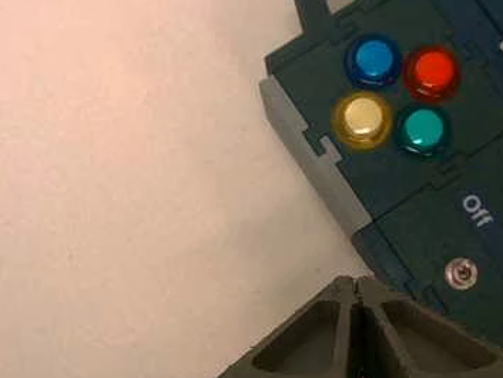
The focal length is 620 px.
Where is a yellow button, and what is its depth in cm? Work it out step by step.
Pixel: (361, 120)
Edge pixels: (332, 120), (391, 120)
Size in the image = 391 − 332 = 59 px
True size ≈ 3.0 cm
Distance = focal length × true size ÷ size in the image = 620 × 3.0 ÷ 59 = 31.5 cm
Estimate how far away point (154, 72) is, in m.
0.410
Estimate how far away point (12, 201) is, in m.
0.393
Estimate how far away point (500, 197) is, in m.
0.323
